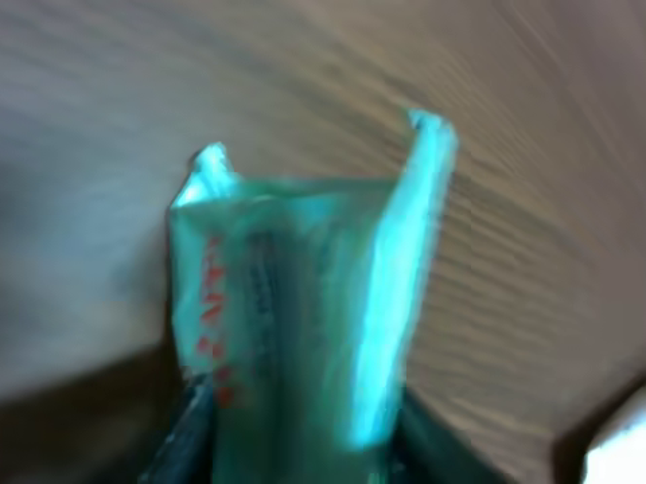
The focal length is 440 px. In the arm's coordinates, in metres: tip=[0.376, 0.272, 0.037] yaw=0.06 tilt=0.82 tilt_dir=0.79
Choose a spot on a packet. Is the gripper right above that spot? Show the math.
Packet: pixel (299, 309)
Going straight down, the gripper lands at: (294, 400)
Error right in the picture: about -0.004 m
Error up in the picture: about 0.020 m
Picture right, in the arm's axes = (cos(yaw), sin(yaw)) = (cos(0.06), sin(0.06)) = (0.998, 0.060)
Picture up, in the arm's axes = (-sin(yaw), cos(yaw)) = (-0.060, 0.998)
Move = error right * picture right + error up * picture up = -0.004 * (0.998, 0.060) + 0.020 * (-0.060, 0.998) = (-0.005, 0.020) m
Target = tip + move = (0.376, 0.272) + (-0.005, 0.020) = (0.371, 0.292) m
Length of the move = sqrt((-0.005)^2 + 0.020^2) = 0.021 m
Lined up (within 0.02 m)? 0.021 >= 0.02, so no
